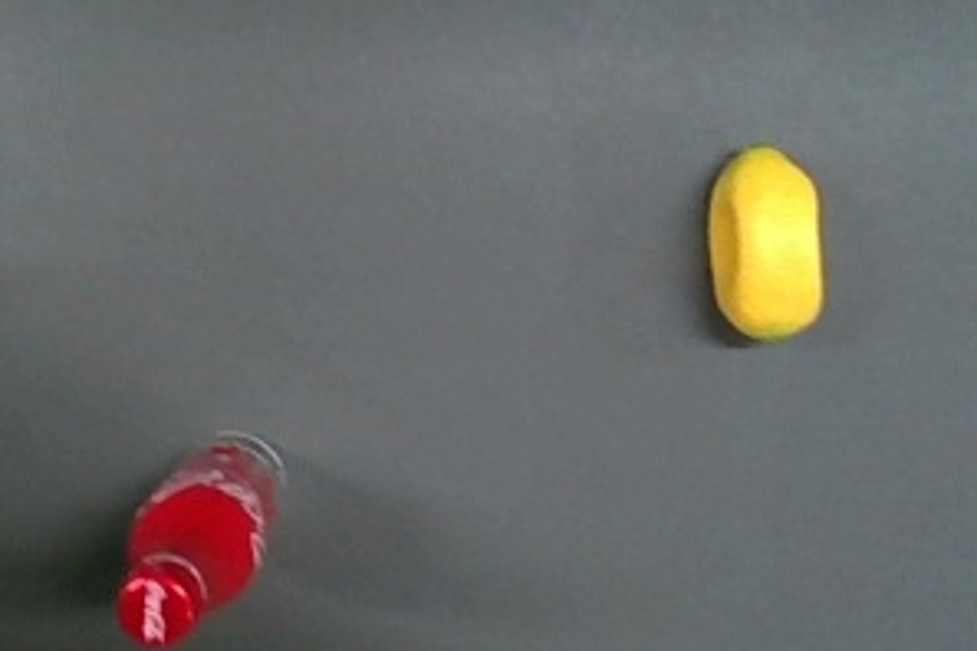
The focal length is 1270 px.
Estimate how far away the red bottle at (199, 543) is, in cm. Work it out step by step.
Actual span ≈ 5.2 cm
Endpoints: (134, 524), (260, 561)
Span in pixels = √((260 - 134)² + (561 - 524)²) = 131 px
Depth = focal length · actual span / span in pixels = 1270 · 5.2 / 131 = 50.4 cm
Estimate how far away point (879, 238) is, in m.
0.595
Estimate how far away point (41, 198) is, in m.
0.611
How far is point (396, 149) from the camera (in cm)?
60.1
